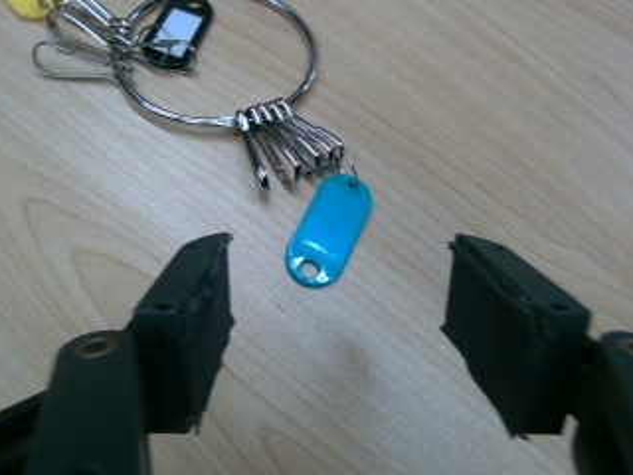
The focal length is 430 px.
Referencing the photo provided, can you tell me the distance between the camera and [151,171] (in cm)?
16.3

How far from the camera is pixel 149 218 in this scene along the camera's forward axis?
0.511ft

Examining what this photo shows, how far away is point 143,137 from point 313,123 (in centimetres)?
6.9

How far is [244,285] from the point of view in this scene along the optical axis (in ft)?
0.50

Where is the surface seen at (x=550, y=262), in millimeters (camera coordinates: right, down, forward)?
(93, 10, 173)

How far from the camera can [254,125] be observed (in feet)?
0.56

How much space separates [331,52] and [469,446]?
0.17m

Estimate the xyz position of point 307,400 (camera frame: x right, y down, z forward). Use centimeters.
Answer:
(-0.3, 5.3, 14.0)

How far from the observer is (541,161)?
191 mm

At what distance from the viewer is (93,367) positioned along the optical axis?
61 millimetres

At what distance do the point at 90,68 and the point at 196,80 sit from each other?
0.04 m

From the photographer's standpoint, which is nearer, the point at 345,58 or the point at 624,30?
the point at 345,58

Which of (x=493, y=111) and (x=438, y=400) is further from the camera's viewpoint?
(x=493, y=111)

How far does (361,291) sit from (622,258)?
11.1 cm

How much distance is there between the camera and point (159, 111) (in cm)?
16.7

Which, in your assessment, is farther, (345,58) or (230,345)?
(345,58)

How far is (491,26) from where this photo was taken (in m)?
0.22

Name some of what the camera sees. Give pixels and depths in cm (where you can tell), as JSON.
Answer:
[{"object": "ring", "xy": [222, 60]}, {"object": "blue tag", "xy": [329, 232], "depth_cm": 16.0}]
